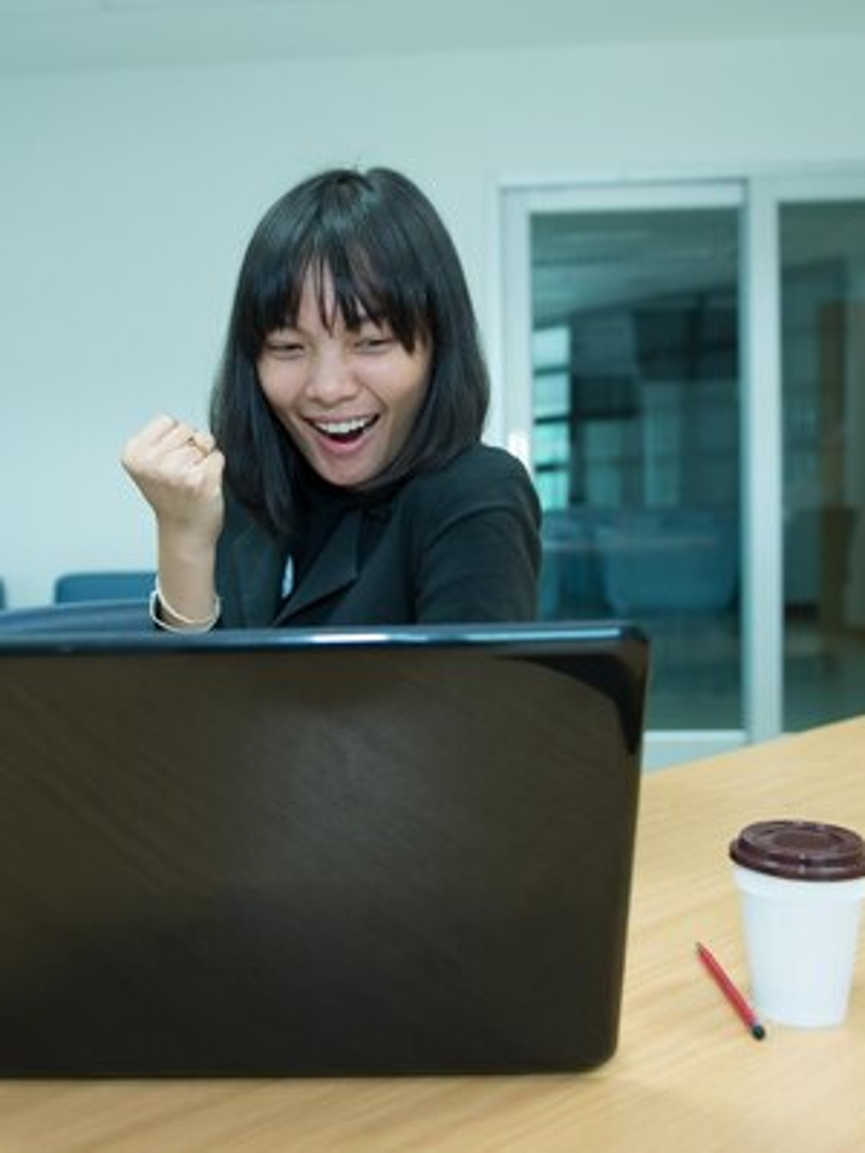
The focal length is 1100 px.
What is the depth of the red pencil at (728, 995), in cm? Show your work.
Edge pixels: (697, 943), (763, 1039)
True span parallel to the image plane ≈ 7.1 cm
Span in pixels = √((763 - 697)² + (1039 - 943)²) = 116 px
Depth = focal length × true span / span in pixels = 1100 × 7.1 / 116 = 67.3 cm
